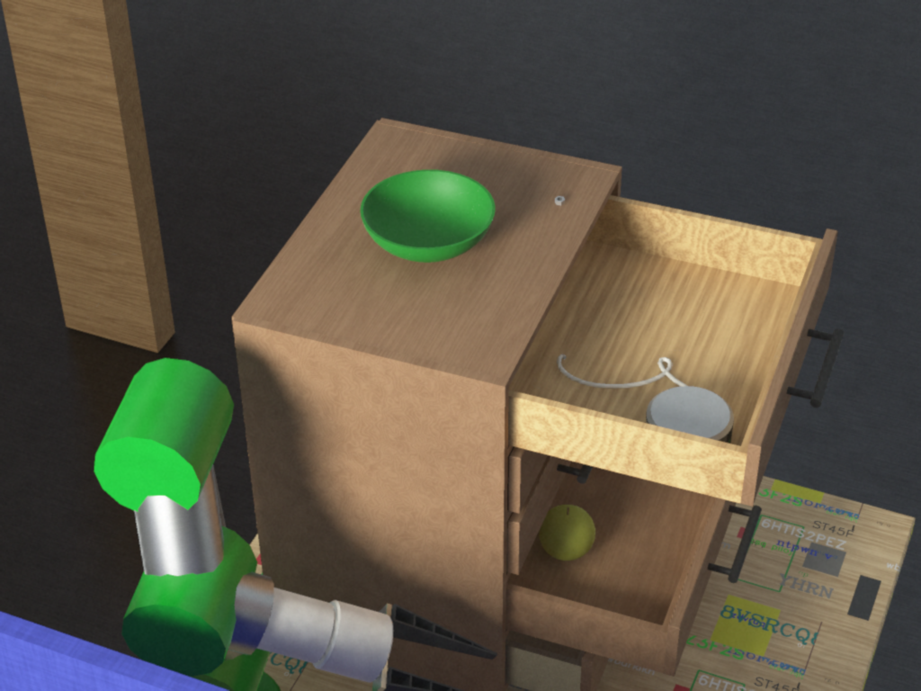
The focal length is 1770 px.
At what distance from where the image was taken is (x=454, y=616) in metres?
1.923

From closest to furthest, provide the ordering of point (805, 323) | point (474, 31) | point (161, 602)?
point (161, 602), point (805, 323), point (474, 31)

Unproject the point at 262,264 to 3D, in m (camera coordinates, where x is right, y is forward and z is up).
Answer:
(-0.418, 3.738, 0.172)

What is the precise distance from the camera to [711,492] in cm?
169.4

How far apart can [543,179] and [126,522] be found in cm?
149.7

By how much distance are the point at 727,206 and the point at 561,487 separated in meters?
1.904

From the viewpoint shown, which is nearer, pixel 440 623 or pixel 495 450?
pixel 495 450

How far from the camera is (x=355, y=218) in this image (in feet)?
6.188

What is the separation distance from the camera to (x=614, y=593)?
1968 mm

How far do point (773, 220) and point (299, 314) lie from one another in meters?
2.250

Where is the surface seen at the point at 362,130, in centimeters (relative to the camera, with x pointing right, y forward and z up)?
(-22.9, 412.0, 50.0)

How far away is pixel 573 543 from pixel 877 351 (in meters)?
1.704

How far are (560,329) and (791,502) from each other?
1.654 ft

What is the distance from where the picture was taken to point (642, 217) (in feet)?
6.407

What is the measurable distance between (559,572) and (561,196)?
424mm

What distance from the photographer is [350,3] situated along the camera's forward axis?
179.71 inches

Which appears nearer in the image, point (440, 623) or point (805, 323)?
point (805, 323)

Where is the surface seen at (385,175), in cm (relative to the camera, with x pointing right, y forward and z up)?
(-8.2, 194.5, 18.6)

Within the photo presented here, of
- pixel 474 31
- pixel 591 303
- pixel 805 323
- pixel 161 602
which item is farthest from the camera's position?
pixel 474 31

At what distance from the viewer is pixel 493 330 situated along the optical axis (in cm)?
174.3

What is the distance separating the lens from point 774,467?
3.263 metres

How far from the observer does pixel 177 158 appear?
158.92 inches
